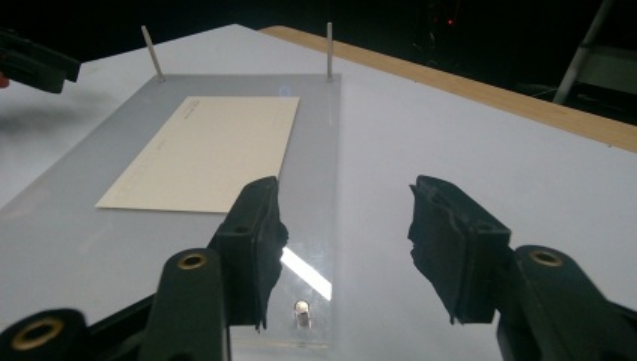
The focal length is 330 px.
How far is the card located at (214, 151) away from the surface at (394, 66) (cm)? Number only. Not visible? Then just say 'null'.

32.2

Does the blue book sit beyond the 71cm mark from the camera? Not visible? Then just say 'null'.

null

Find the depth of the small metal stud. I need it in cm. Number only. Not visible? Then just say 'null'.

17.7

